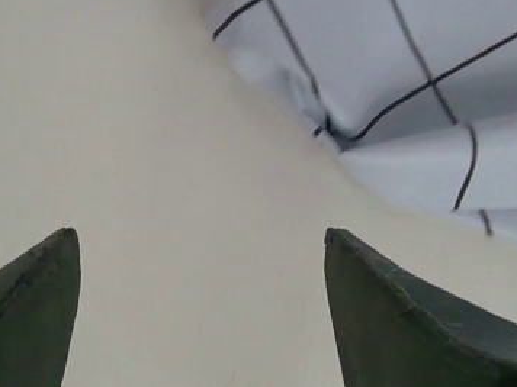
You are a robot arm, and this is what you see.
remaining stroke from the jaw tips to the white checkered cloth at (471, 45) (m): 0.171
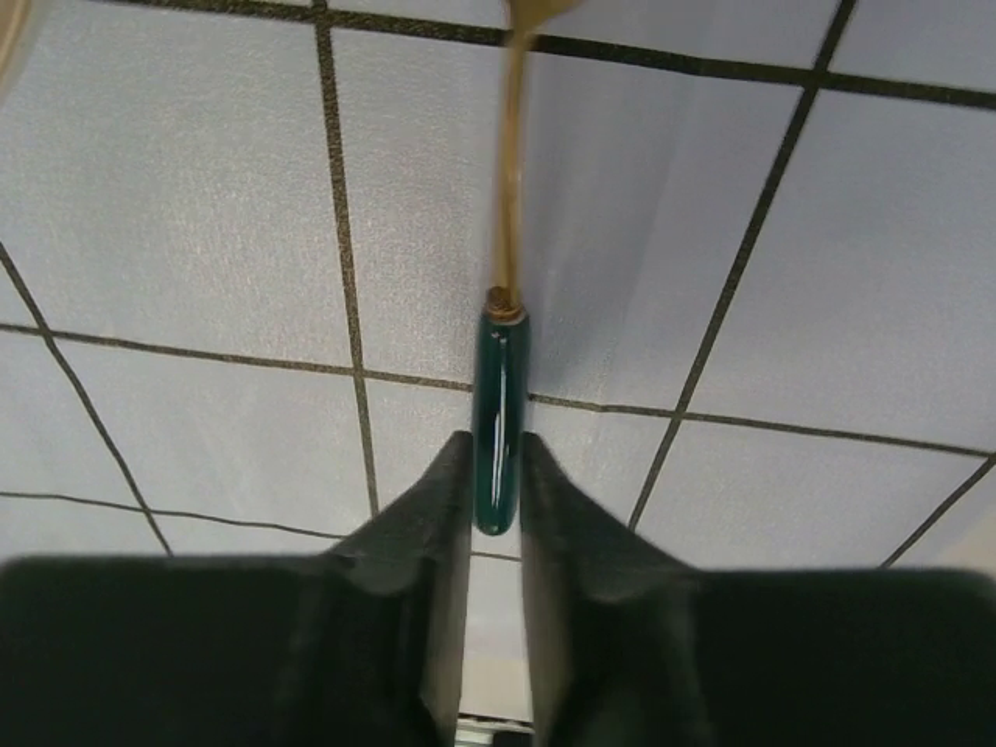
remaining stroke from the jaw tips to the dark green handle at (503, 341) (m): 0.010
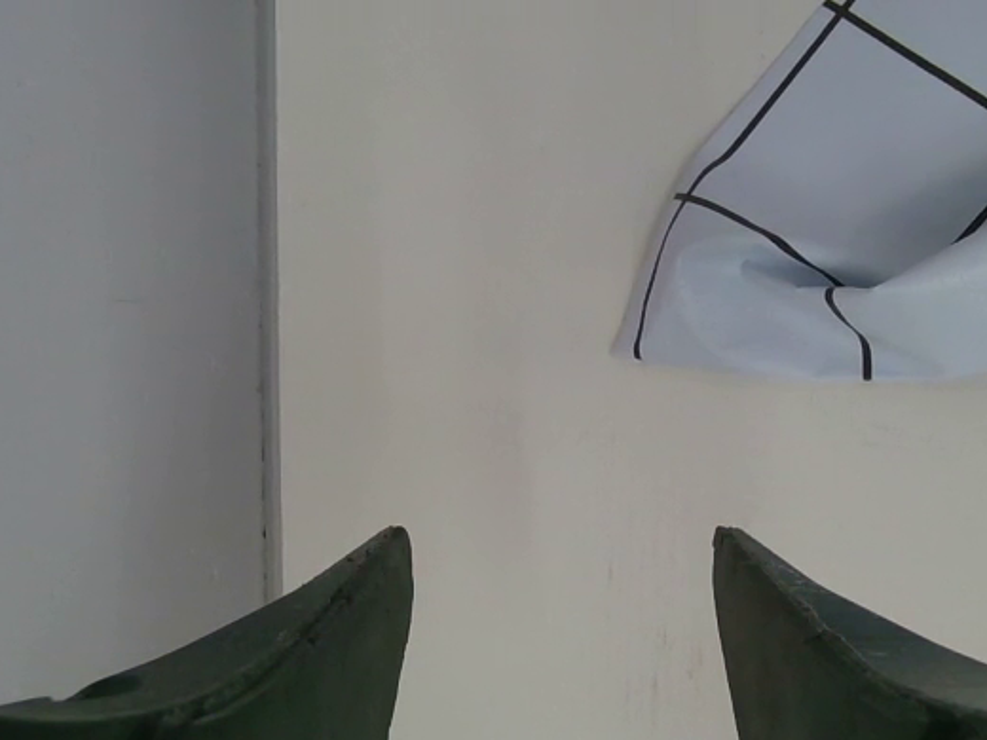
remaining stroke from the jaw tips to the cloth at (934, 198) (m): 0.137
